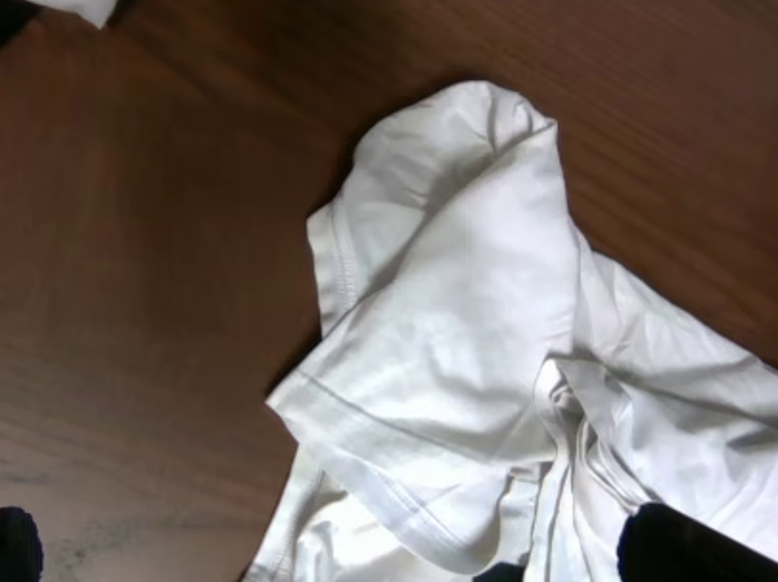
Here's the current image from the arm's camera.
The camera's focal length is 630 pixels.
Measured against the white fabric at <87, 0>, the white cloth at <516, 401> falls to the right in the image.
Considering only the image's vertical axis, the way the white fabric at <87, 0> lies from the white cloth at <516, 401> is up.
